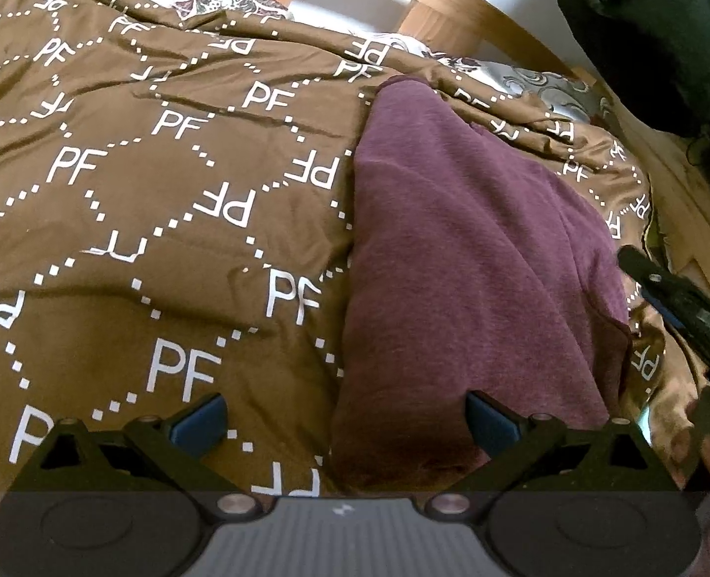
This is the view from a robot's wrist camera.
Identify the one closer to the camera: the spot at pixel <485, 483> or the spot at pixel <358, 158>.
Answer:
spot at pixel <485, 483>
Identify the one closer to the camera: the spot at pixel <219, 494> or the spot at pixel <175, 337>.
Answer:
spot at pixel <219, 494>
Identify the one closer to the camera: the spot at pixel <510, 390> or the spot at pixel <281, 275>.
Answer:
spot at pixel <510, 390>
